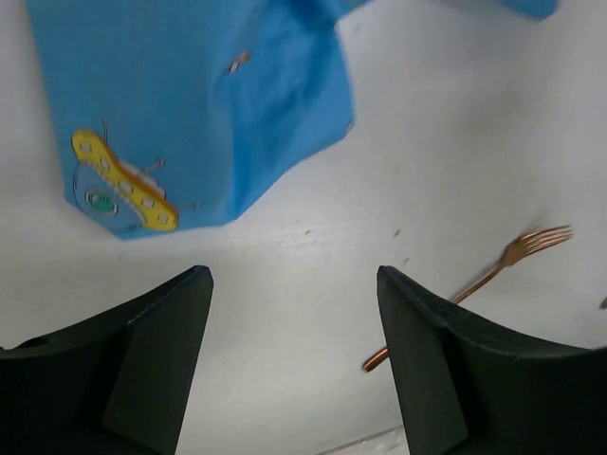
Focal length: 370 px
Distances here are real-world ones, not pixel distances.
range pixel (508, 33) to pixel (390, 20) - 94 mm
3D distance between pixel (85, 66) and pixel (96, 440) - 166 mm
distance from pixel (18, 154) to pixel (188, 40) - 98 mm
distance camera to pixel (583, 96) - 296 mm
